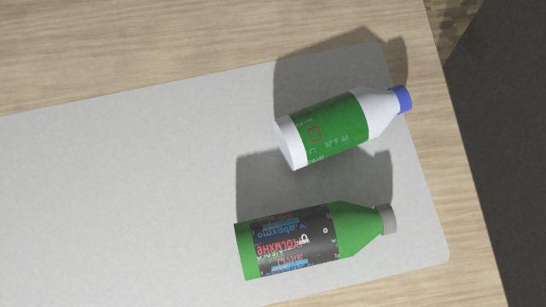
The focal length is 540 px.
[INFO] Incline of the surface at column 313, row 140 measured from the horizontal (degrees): 31
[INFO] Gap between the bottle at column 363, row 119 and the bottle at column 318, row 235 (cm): 4.1
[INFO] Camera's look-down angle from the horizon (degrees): 71
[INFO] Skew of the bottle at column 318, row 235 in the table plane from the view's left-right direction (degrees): 13
